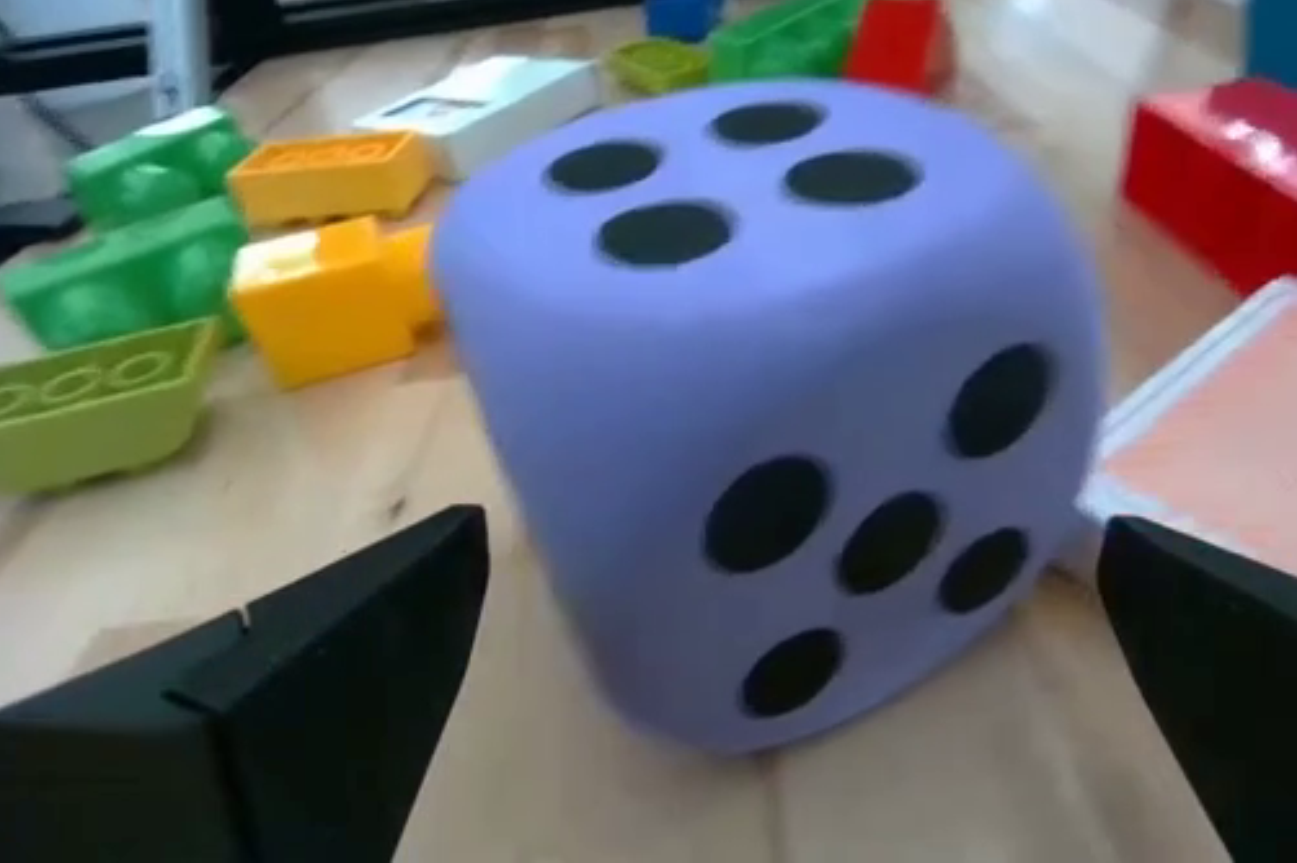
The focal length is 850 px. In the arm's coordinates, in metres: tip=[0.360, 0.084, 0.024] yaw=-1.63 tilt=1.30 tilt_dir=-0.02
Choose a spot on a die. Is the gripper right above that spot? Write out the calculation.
Die: at (760, 272)
Where the gripper would land: (802, 545)
Gap right in the picture ≈ -0.001 m
Gap up in the picture ≈ 0.001 m
Picture right, in the arm's axes = (cos(yaw), sin(yaw)) = (cos(-1.63), sin(-1.63)) = (-0.059, -0.998)
Picture up, in the arm's axes = (-sin(yaw), cos(yaw)) = (0.998, -0.059)
Move = gap right × picture right + gap up × picture up = -0.001 × (-0.059, -0.998) + 0.001 × (0.998, -0.059) = (0.001, 0.001) m
Target = tip + move = (0.360, 0.084) + (0.001, 0.001) = (0.361, 0.085) m
Distance to move = √(0.001² + 0.001²) = 0.001 m
Lined up (within 0.02 m)? 0.001 < 0.02, so yes
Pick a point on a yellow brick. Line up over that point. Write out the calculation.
Yellow brick: at (332, 329)
Where the gripper would land: (802, 545)
Gap right in the picture ≈ -0.119 m
Gap up in the picture ≈ 0.115 m
Picture right, in the arm's axes = (cos(yaw), sin(yaw)) = (cos(-1.63), sin(-1.63)) = (-0.059, -0.998)
Picture up, in the arm's axes = (-sin(yaw), cos(yaw)) = (0.998, -0.059)
Move = gap right × picture right + gap up × picture up = -0.119 × (-0.059, -0.998) + 0.115 × (0.998, -0.059) = (0.122, 0.112) m
Target = tip + move = (0.360, 0.084) + (0.122, 0.112) = (0.482, 0.196) m
Distance to move = √(0.122² + 0.112²) = 0.166 m
Lined up before moving (within 0.02 m)? 0.166 ≥ 0.02, so no
